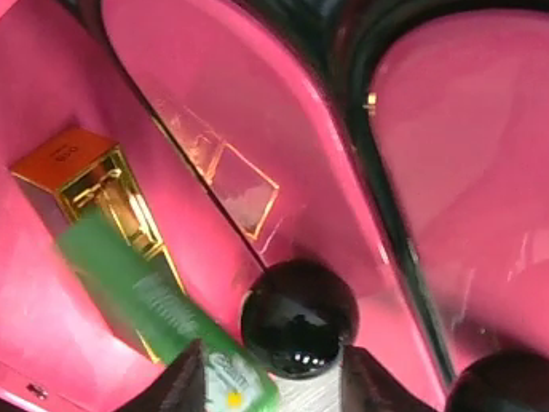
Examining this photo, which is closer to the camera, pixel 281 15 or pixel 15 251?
pixel 281 15

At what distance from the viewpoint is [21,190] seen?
178 millimetres

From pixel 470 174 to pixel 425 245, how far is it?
2.8 centimetres

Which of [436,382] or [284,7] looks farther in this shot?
[436,382]

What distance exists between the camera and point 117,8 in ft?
0.37

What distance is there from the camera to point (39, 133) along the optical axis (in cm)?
17.7

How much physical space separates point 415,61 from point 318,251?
7.8 cm

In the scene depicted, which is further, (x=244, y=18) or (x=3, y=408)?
(x=3, y=408)

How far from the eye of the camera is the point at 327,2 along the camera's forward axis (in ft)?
0.28

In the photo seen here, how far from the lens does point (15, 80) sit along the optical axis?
6.64 inches

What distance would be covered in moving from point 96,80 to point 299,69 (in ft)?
0.33

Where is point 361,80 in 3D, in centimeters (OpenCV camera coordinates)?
(1.2, -1.7, 8.8)

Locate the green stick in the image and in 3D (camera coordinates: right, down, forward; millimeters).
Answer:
(160,316), at (-31, 31, 172)

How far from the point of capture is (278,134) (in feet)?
0.38

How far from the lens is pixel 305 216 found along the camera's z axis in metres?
0.14

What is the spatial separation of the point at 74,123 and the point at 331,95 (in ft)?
0.35

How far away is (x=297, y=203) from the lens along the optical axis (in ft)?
0.44

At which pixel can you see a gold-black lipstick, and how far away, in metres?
(88, 179), 0.169 metres

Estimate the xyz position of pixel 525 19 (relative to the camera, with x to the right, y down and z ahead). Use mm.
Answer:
(26, -19, 65)
